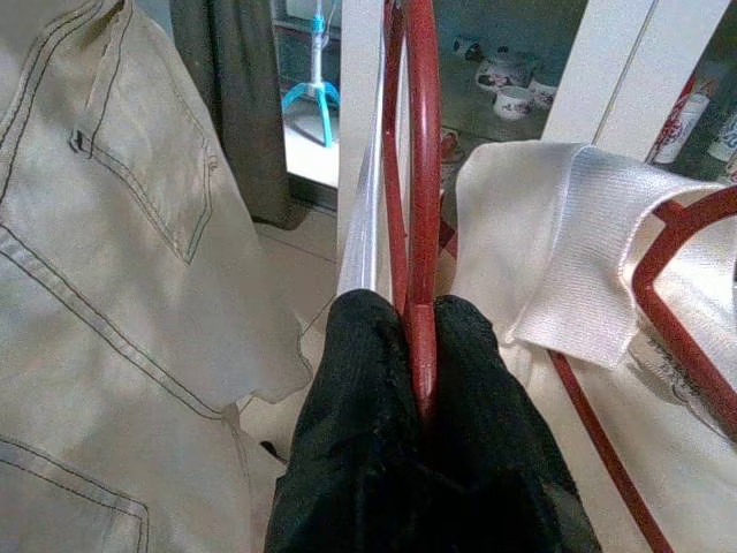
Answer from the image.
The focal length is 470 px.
In the comparison between the red bar at pixel column 420, row 173 and the point at column 38, row 245, the closer to the camera is the red bar at pixel column 420, row 173.
In the comparison between the point at column 404, row 376 and the point at column 30, row 348, the closer to the camera is the point at column 404, row 376.
In the comparison between the point at column 45, row 263 and the point at column 219, row 93, the closer to the camera is the point at column 45, row 263.
The 3D distance between the red bar at pixel column 420, row 173 and the point at column 30, row 348 comes to 249 mm.
The point at column 144, row 189 is at a depth of 303 mm.
The image puts the point at column 86, row 349 at a depth of 270 mm.
